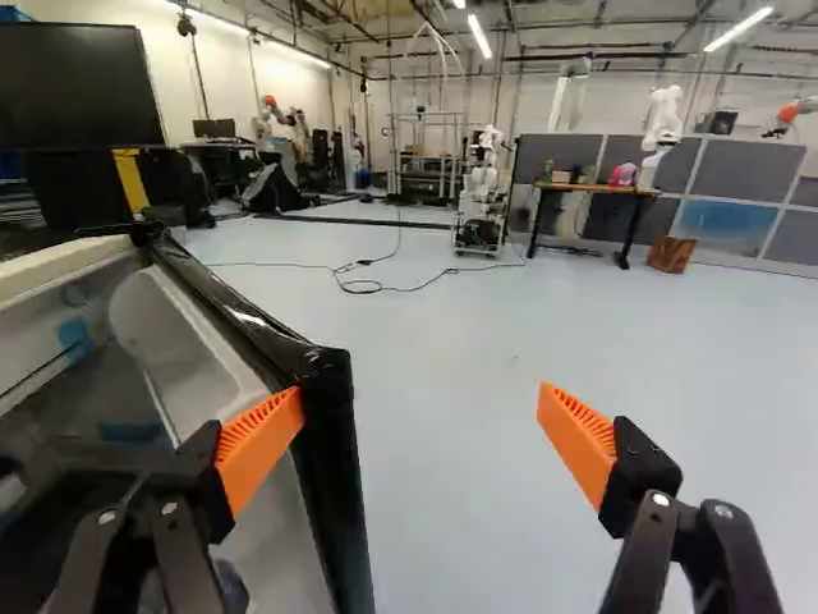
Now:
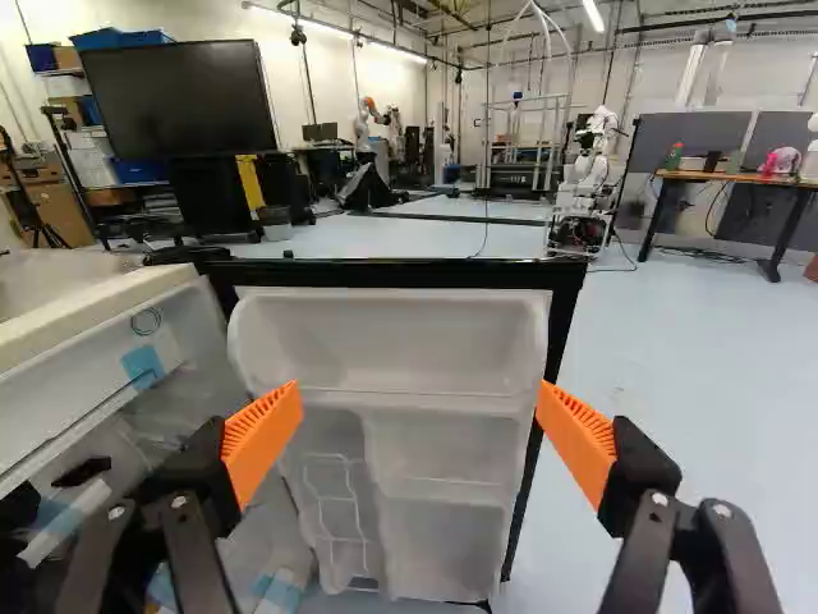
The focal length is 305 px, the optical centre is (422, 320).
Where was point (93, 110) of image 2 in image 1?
out of view
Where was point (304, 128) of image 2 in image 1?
[196, 123]
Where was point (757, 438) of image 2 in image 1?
[612, 381]
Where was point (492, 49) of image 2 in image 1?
[394, 62]
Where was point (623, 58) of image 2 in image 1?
[508, 83]
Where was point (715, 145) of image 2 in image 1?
[578, 161]
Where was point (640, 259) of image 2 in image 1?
[529, 255]
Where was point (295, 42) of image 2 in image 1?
[184, 33]
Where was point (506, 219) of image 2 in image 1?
[417, 223]
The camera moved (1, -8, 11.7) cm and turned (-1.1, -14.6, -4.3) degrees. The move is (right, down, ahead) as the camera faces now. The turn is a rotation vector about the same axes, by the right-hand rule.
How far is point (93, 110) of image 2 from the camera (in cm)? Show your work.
Match in image 1: out of view, so can't triangulate
Depth ~ 323.1 cm
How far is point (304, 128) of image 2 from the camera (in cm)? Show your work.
Match in image 1: (196, 123)
Lens distortion: small
With the camera's turn undone = (196, 123) rotated by (1.1, 14.6, 4.3) degrees = (310, 129)
Shift in x = 310 - 304 = 6 px, too small to triangulate
Depth ~ 605.2 cm
